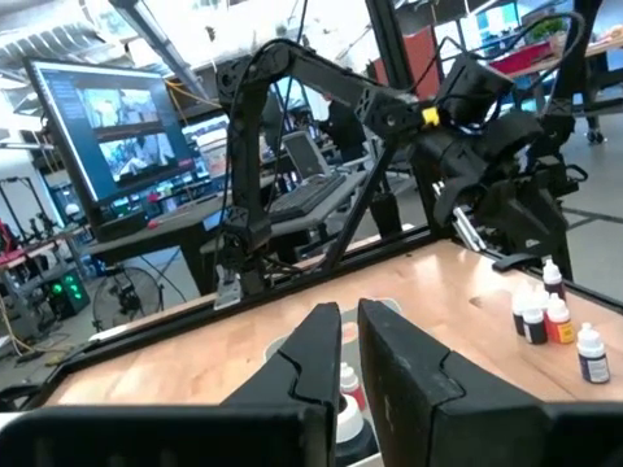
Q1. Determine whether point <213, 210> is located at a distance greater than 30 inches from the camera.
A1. Yes

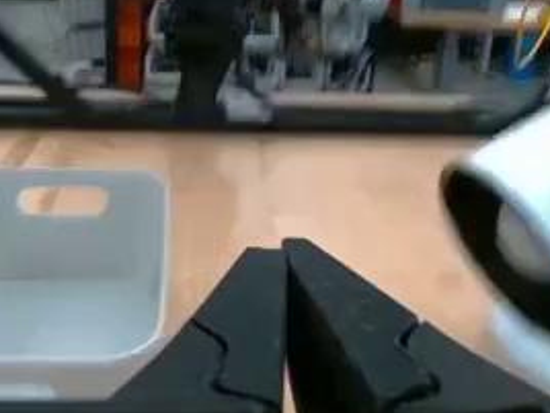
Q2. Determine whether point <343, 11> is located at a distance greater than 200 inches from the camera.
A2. No

